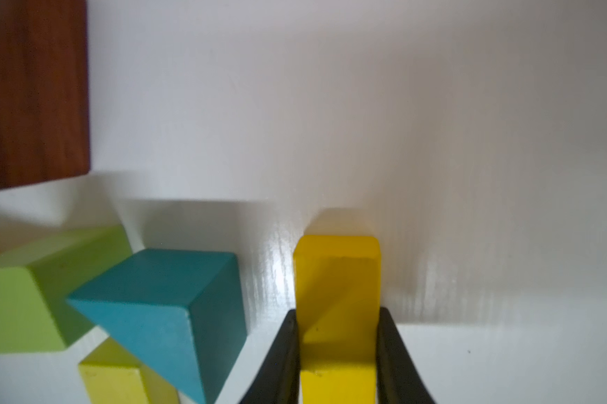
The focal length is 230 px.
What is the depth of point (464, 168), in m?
0.09
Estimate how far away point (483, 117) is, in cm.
8.1
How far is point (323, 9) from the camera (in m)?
0.07
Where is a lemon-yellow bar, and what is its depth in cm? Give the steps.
Location: (337, 262)
Opposite edges: (297, 319), (378, 319)
Span in pixels = 378 - 297 = 81 px
Real span ≈ 2.8 cm
Distance from the camera = focal length * real span / span in pixels = 230 * 2.8 / 81 = 8.0 cm
